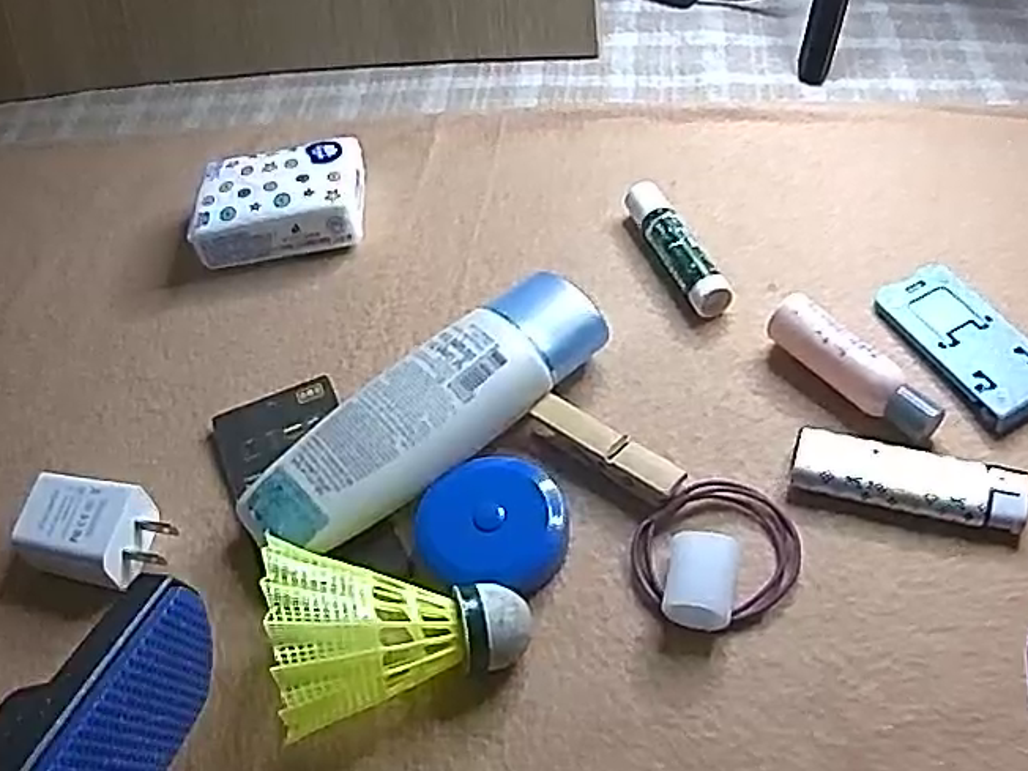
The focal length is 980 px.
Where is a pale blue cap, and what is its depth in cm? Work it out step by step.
Location: (544, 309)
Endpoints: (518, 283), (588, 358)
Apparent span = sqrt((588 - 518)**2 + (358 - 283)**2) = 103 px
Physical span ~ 3.7 cm
Depth = focal length * physical span / apparent span = 980 * 3.7 / 103 = 35.2 cm
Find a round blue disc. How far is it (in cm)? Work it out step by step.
Location: (492, 522)
Endpoints: (415, 511), (568, 532)
Apparent span = sqrt((568 - 415)**2 + (532 - 511)**2) = 154 px
Physical span ~ 5.0 cm
Depth = focal length * physical span / apparent span = 980 * 5.0 / 154 = 31.8 cm
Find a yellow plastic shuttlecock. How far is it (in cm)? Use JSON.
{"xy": [352, 637], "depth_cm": 24.8}
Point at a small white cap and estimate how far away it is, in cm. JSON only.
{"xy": [702, 558], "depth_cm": 28.8}
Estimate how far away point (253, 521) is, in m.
0.301
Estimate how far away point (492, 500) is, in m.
0.307
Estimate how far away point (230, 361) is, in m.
0.373
